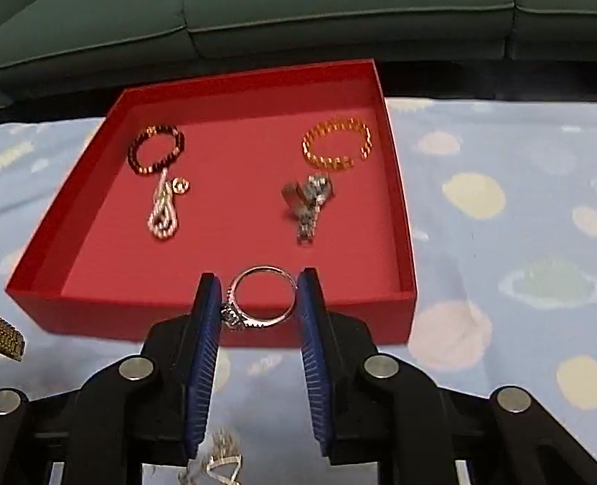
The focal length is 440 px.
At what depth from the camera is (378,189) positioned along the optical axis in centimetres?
31.7

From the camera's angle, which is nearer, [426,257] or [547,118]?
[426,257]

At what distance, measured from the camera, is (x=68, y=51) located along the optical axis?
907 mm

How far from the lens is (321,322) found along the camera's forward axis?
9.8 centimetres

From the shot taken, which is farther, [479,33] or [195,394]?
[479,33]

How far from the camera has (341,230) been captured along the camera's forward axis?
29.7cm

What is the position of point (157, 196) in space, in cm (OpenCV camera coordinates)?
(-10.9, -3.4, 32.9)

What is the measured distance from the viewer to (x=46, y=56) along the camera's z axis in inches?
36.36

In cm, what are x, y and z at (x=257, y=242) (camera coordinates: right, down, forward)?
(-2.7, 0.0, 30.1)

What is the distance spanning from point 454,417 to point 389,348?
0.549 feet

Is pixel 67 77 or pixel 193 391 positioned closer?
pixel 193 391

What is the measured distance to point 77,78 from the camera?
99.8 cm

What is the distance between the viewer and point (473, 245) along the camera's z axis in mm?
271

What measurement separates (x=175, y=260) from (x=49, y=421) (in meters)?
0.239

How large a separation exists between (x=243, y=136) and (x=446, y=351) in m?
0.255

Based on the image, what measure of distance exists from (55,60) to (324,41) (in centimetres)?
68.4

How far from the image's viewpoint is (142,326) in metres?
0.236

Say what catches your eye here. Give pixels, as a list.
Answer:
- silver ring (260, 300)
